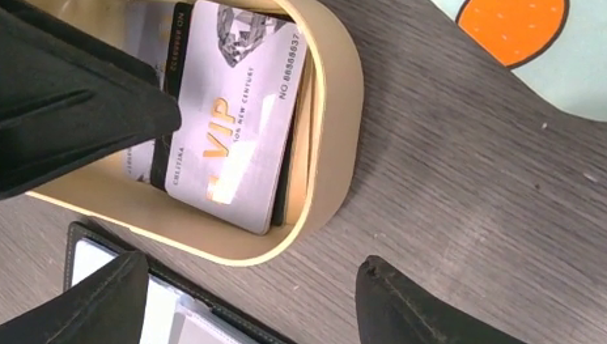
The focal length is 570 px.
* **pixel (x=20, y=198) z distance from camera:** 0.34 metres
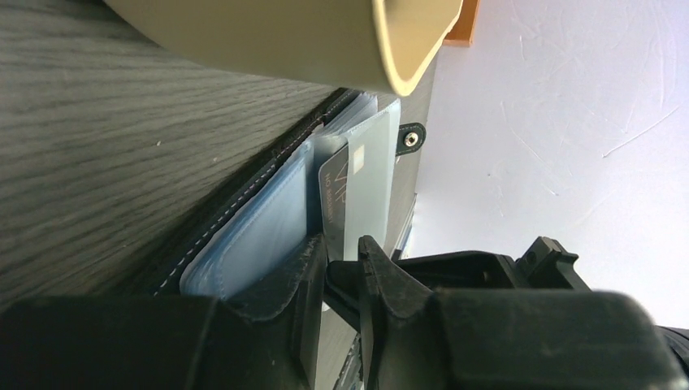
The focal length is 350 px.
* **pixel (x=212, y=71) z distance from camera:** 0.08 metres
